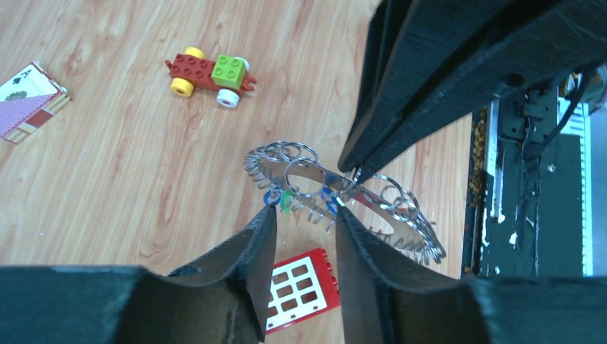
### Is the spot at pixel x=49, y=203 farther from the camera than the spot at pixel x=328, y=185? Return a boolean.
True

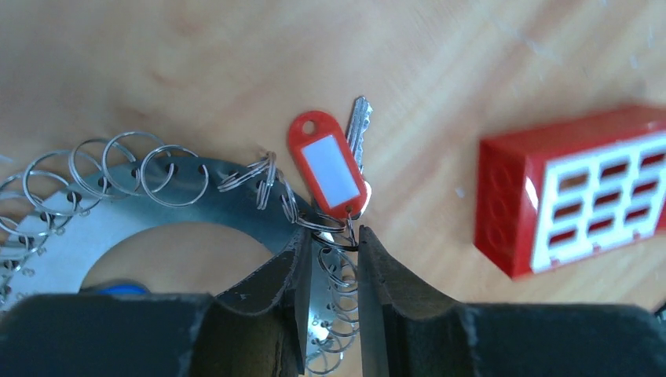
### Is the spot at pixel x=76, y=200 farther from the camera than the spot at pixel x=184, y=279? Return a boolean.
False

